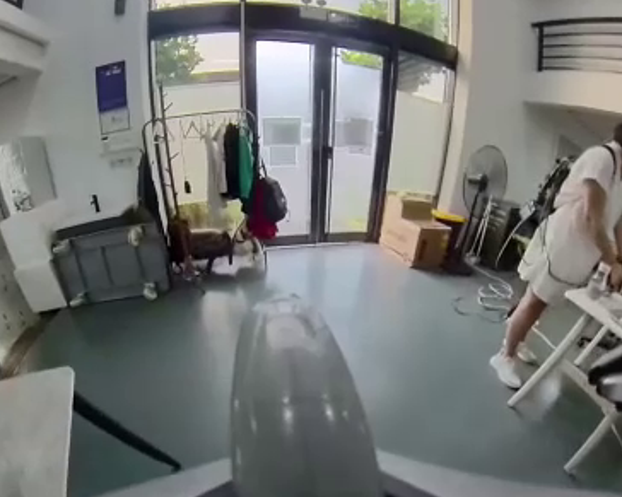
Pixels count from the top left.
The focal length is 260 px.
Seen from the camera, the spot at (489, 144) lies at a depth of 298.7 cm.
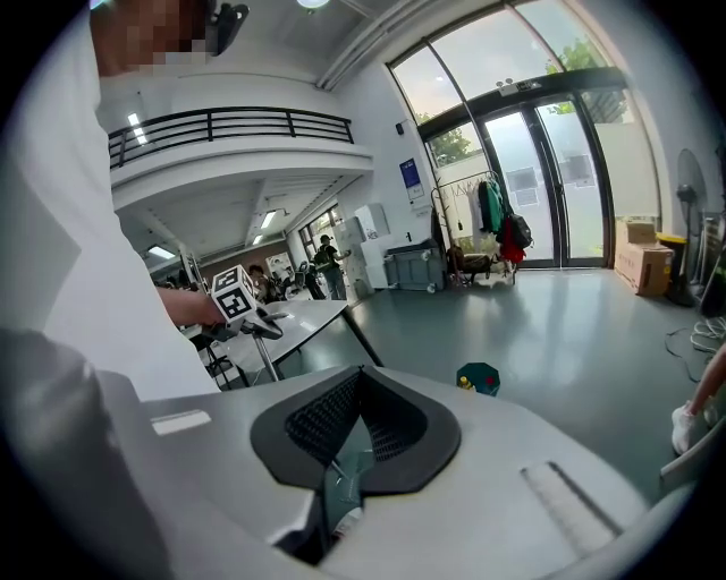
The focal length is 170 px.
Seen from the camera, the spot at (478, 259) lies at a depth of 222.0 cm.
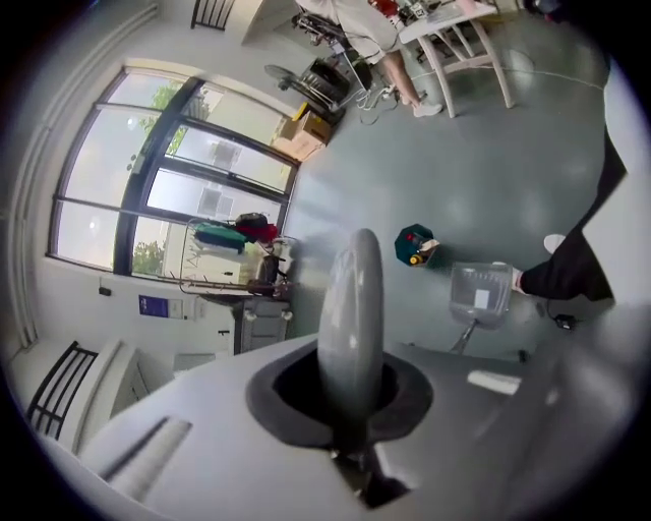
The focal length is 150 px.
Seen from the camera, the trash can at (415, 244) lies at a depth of 81.7 cm.
